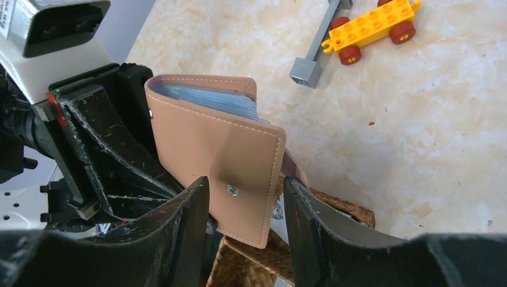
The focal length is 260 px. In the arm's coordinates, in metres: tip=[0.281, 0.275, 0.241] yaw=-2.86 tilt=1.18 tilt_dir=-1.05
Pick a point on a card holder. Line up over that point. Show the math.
Card holder: at (222, 146)
Spot straight below the gripper: (246, 180)
Gap right in the image ≈ -0.002 m
Gap up in the image ≈ 0.015 m
Image right, in the arm's axes = (cos(yaw), sin(yaw)) = (cos(-2.86), sin(-2.86)) = (-0.961, -0.278)
Image up, in the arm's axes = (-sin(yaw), cos(yaw)) = (0.278, -0.961)
Move = gap right × image right + gap up × image up = -0.002 × (-0.961, -0.278) + 0.015 × (0.278, -0.961) = (0.006, -0.014) m
New position = tip + move = (0.281, 0.275) + (0.006, -0.014) = (0.287, 0.261) m
Distance to move = √(0.006² + (-0.014)²) = 0.015 m
Lined up before moving (within 0.02 m)? 0.015 < 0.02, so yes
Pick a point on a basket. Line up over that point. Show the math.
Basket: at (254, 273)
Spot straight below the gripper: (246, 180)
Gap right in the image ≈ -0.121 m (measured parallel to the ground, though from here the point appears right of the landing spot)
Gap up in the image ≈ -0.106 m
Image right, in the arm's axes = (cos(yaw), sin(yaw)) = (cos(-2.86), sin(-2.86)) = (-0.961, -0.278)
Image up, in the arm's axes = (-sin(yaw), cos(yaw)) = (0.278, -0.961)
Move = gap right × image right + gap up × image up = -0.121 × (-0.961, -0.278) + (-0.106) × (0.278, -0.961) = (0.087, 0.136) m
New position = tip + move = (0.281, 0.275) + (0.087, 0.136) = (0.368, 0.411) m
Distance to move = √(0.087² + 0.136²) = 0.161 m
Lined up before moving (within 0.02 m)? 0.161 ≥ 0.02, so no
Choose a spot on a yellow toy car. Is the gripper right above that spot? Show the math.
Yellow toy car: at (388, 21)
Spot straight below the gripper: (246, 180)
Gap right in the image ≈ 0.090 m
Gap up in the image ≈ 0.207 m
Image right, in the arm's axes = (cos(yaw), sin(yaw)) = (cos(-2.86), sin(-2.86)) = (-0.961, -0.278)
Image up, in the arm's axes = (-sin(yaw), cos(yaw)) = (0.278, -0.961)
Move = gap right × image right + gap up × image up = 0.090 × (-0.961, -0.278) + 0.207 × (0.278, -0.961) = (-0.029, -0.224) m
New position = tip + move = (0.281, 0.275) + (-0.029, -0.224) = (0.252, 0.051) m
Distance to move = √((-0.029)² + (-0.224)²) = 0.226 m
Lined up (within 0.02 m)? 0.226 ≥ 0.02, so no
